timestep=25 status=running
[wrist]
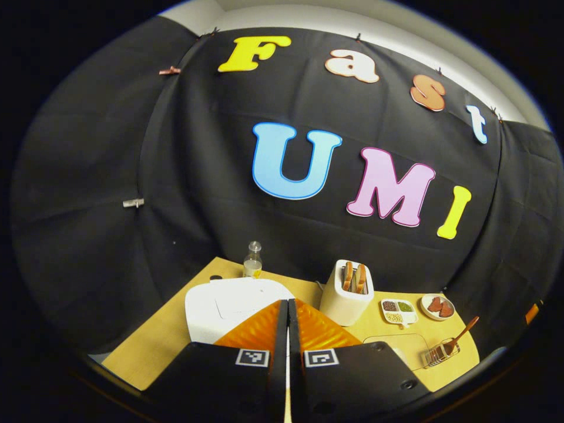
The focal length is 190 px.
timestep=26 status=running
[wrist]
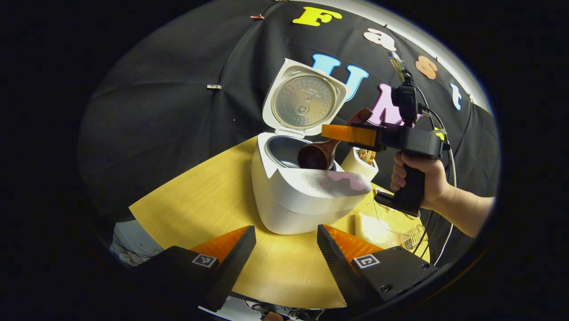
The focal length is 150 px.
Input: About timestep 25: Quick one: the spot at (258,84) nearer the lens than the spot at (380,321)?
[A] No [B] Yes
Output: A
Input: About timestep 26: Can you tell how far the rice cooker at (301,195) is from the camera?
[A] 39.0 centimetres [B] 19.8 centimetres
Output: B
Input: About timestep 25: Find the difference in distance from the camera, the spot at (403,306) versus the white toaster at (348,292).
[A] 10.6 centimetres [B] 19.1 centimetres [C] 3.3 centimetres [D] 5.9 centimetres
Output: A
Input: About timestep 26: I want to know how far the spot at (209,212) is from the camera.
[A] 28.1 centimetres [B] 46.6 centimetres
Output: A
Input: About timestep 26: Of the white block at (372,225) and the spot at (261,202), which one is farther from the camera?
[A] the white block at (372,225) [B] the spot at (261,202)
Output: A
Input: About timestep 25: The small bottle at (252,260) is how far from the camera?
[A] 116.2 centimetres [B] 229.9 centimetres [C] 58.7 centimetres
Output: C
